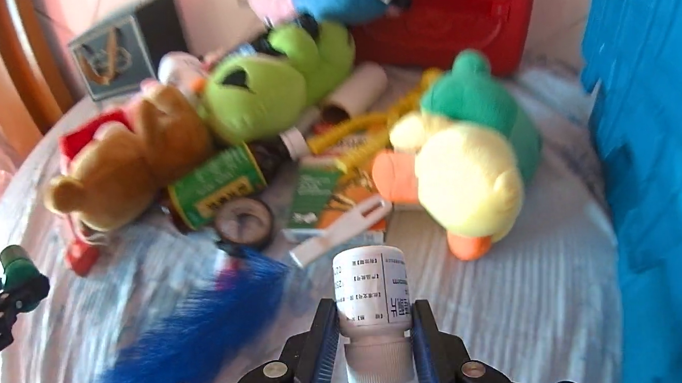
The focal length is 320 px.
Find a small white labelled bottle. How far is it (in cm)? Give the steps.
Pixel: (370, 274)
Opposite edges: (339, 321), (410, 312)
Apparent size = √((410 - 339)² + (321 - 312)²) = 72 px
Real size ≈ 2.6 cm
Depth = focal length × real size / apparent size = 320 × 2.6 / 72 = 11.6 cm
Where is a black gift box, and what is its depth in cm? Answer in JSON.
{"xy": [132, 28], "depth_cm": 36.1}
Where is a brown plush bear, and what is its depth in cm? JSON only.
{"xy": [118, 174], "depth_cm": 21.9}
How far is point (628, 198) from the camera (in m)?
0.193
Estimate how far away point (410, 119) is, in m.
0.225
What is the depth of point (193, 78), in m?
0.307
